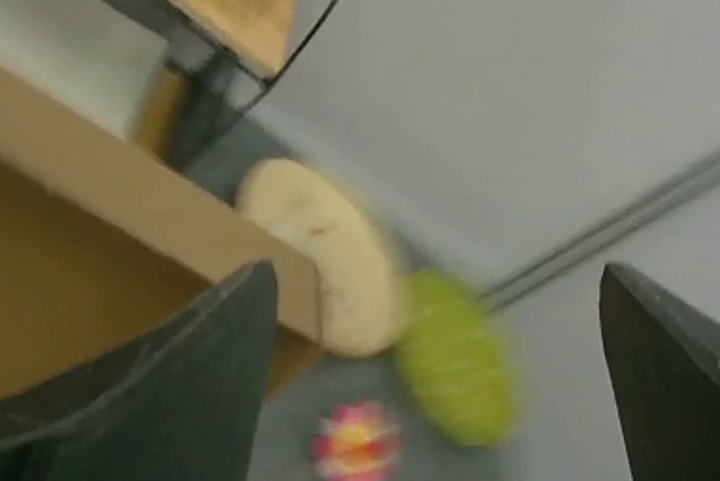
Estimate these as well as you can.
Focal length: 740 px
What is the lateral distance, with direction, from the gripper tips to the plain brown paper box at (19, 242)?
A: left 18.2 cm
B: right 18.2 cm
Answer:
A
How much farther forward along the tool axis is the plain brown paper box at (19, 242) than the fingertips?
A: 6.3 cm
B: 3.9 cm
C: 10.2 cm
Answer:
C
